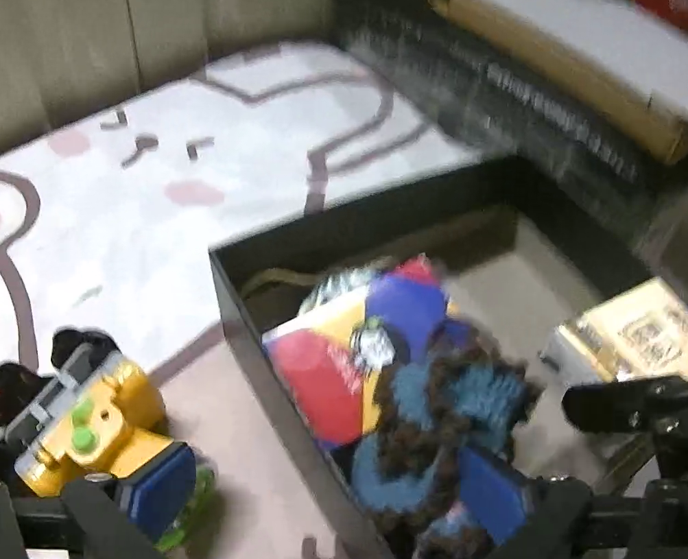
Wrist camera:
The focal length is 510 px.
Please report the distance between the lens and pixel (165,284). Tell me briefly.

11.3 in, roughly.

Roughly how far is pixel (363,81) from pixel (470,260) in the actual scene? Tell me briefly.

Approximately 8.9 in.

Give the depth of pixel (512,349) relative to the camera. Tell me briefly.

11.0 in from the camera.

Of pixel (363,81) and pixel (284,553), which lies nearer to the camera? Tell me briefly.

It's pixel (284,553).

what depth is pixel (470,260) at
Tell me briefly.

Maybe 12.6 in.

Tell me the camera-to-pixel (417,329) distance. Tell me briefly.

That's 8.8 in.

